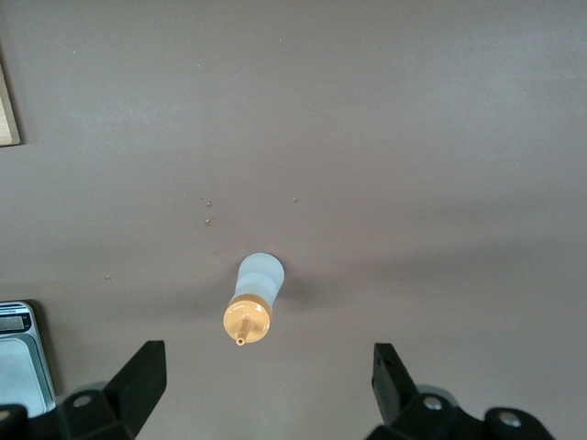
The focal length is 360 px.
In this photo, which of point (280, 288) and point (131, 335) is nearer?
point (280, 288)

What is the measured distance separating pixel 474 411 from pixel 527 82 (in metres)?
0.533

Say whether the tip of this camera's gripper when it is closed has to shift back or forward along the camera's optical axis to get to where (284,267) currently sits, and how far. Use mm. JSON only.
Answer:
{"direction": "forward", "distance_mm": 391}

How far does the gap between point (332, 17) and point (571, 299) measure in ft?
1.849

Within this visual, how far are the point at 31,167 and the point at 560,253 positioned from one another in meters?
0.818

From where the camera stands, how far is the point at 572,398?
0.595 meters

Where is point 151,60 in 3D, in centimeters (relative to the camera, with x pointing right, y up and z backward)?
(-20.2, 22.5, -49.4)

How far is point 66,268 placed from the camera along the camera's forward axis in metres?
0.562

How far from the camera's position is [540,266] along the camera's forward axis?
548mm

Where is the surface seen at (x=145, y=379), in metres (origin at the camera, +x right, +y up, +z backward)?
(-0.055, -0.058, -0.130)

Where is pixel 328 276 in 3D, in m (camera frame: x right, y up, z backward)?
(0.052, -0.086, -0.557)

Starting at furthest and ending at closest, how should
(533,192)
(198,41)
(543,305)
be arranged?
(543,305) → (533,192) → (198,41)

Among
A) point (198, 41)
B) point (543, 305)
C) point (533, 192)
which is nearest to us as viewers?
point (198, 41)

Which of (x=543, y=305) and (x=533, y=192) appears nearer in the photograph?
(x=533, y=192)

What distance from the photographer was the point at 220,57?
0.492 m

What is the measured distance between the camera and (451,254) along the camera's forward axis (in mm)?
546

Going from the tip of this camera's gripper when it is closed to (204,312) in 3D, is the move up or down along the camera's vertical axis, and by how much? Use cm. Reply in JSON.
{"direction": "down", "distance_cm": 8.7}

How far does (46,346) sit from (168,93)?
1.536ft

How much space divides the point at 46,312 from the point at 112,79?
0.390 meters

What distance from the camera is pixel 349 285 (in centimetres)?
56.0

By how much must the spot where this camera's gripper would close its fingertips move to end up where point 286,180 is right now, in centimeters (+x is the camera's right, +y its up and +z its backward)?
(-0.3, 12.1, -36.3)

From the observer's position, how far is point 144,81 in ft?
1.641

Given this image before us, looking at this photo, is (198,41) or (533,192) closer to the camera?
(198,41)

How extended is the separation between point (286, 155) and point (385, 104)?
0.158 meters

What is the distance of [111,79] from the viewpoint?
500 mm

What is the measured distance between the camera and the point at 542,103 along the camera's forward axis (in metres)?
0.497

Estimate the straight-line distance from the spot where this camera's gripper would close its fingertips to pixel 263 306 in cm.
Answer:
24.2
